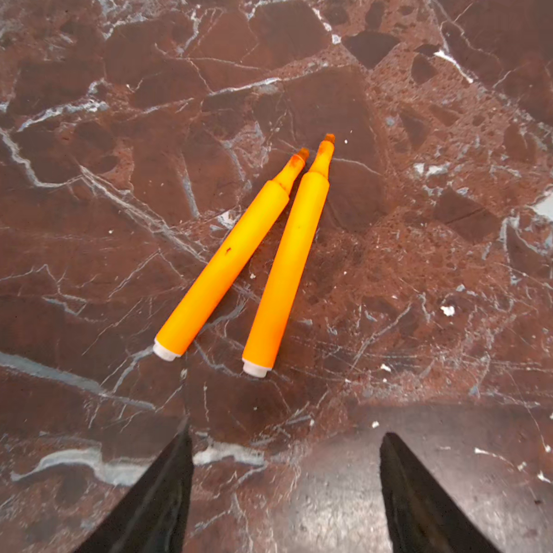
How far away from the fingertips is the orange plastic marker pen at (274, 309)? 2.6in away.
